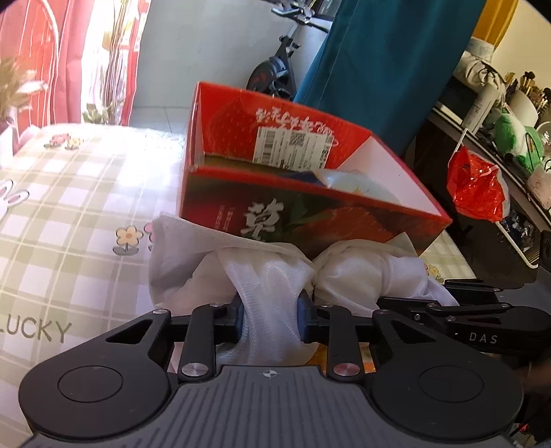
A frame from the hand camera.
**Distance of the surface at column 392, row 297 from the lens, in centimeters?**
16.9

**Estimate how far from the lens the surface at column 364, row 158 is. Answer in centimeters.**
40.4

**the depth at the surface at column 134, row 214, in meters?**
0.269

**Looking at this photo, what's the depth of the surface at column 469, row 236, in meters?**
0.783

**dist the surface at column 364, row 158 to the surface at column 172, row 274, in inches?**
14.4

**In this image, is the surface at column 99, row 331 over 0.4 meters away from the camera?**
No

